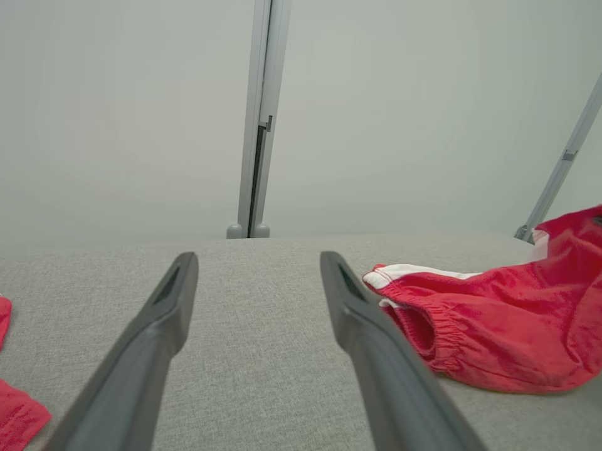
The garment @ (523, 331) lies at roughly 26.7 cm from the camera.
The Euclidean distance from the garment @ (523, 331) to the point at (230, 433) measures 24.6 cm.
The straight-line distance between the point at (191, 131) and the point at (350, 409) is 59.0 cm.
The estimated depth of the point at (350, 409) from the camera is 21.1 cm.
Measured in 3D, the distance from the point at (27, 388) to the point at (419, 155) is 89.5 cm.
In the real scene, the point at (237, 277) and the point at (532, 300) are separated by 28.8 cm, point to point.
